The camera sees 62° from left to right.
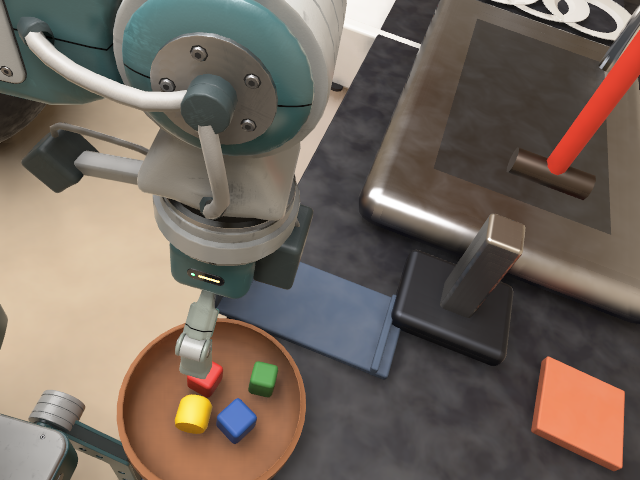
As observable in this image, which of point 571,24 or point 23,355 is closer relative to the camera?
point 571,24

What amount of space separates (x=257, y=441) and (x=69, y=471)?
0.618 m

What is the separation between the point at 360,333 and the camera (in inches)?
27.45

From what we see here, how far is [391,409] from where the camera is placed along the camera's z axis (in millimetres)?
654

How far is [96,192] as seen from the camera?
1.902 metres

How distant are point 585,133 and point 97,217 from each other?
1.686 metres

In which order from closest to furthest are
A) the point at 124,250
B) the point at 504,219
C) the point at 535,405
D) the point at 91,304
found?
the point at 504,219 < the point at 535,405 < the point at 91,304 < the point at 124,250

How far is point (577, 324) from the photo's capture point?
2.587 feet

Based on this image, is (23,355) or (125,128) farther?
(125,128)

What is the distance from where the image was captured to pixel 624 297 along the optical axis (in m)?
0.767

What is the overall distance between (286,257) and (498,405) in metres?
0.532

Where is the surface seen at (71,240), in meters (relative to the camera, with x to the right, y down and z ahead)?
(-0.822, 0.002, 1.762)

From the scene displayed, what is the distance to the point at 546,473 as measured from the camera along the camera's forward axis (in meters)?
0.641

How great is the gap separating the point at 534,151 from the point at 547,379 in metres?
0.408

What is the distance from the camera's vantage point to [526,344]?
0.750 meters

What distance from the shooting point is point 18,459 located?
0.937m

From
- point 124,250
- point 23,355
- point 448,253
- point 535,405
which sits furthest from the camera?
point 124,250

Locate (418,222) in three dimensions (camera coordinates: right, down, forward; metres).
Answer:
(0.146, -0.026, 0.787)

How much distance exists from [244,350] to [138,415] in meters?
0.141

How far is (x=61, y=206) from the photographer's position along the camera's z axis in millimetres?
1837

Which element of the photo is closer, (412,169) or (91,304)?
(412,169)

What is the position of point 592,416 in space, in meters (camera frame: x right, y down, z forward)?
(0.347, 0.225, 0.679)

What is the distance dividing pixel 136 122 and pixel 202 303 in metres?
2.057
